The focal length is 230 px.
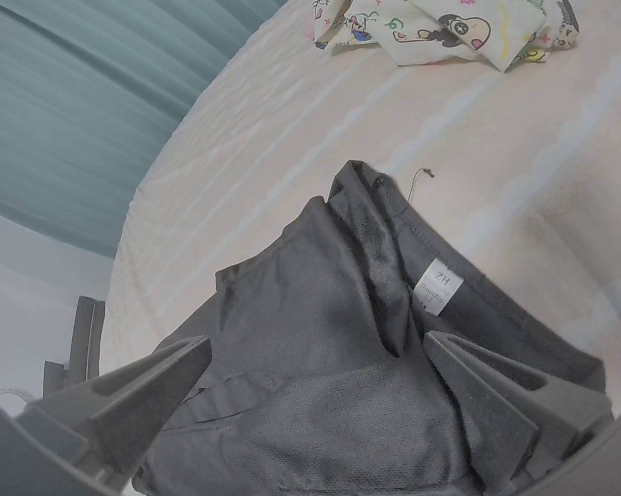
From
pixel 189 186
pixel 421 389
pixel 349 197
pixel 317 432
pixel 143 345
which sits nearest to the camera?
pixel 421 389

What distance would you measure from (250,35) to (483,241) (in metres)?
1.498

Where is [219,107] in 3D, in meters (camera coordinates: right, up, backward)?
(-0.246, 0.370, -0.534)

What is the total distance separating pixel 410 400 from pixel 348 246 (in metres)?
0.092

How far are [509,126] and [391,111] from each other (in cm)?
9.6

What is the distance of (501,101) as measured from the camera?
0.113 meters

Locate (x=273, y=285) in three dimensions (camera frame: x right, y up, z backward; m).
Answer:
(-0.029, -0.029, -0.184)

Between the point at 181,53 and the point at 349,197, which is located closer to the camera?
the point at 349,197

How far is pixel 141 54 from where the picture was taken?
834 millimetres

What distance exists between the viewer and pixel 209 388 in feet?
0.673

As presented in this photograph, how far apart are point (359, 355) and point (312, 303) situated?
0.047 metres

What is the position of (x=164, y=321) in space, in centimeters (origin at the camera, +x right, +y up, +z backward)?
(-23.2, -12.1, -33.3)

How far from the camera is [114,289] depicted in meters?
0.750

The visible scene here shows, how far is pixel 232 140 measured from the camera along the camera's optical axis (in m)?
0.377

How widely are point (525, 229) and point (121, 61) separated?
1691 millimetres

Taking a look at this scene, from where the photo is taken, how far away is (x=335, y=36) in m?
0.228

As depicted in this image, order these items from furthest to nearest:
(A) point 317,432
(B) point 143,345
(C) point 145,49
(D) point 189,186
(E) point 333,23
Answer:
(C) point 145,49
(D) point 189,186
(B) point 143,345
(E) point 333,23
(A) point 317,432

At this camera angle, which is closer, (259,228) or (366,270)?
(366,270)

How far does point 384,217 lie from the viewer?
5.87 inches

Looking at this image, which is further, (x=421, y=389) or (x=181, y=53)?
(x=181, y=53)

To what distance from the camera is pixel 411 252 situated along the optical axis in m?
0.132

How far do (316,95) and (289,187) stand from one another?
0.133 metres

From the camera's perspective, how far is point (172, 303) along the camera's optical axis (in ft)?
1.083
